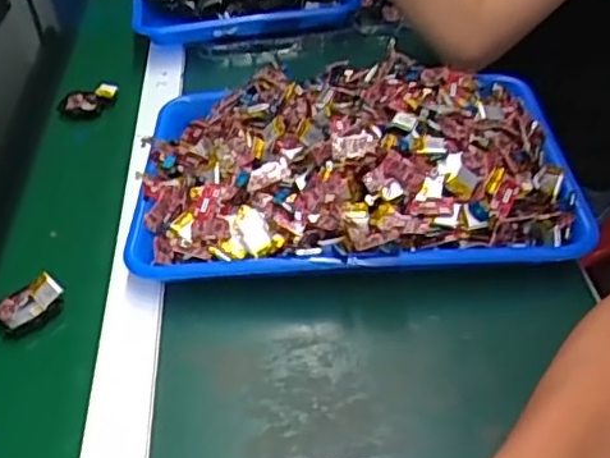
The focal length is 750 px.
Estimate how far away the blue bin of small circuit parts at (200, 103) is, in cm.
59.2
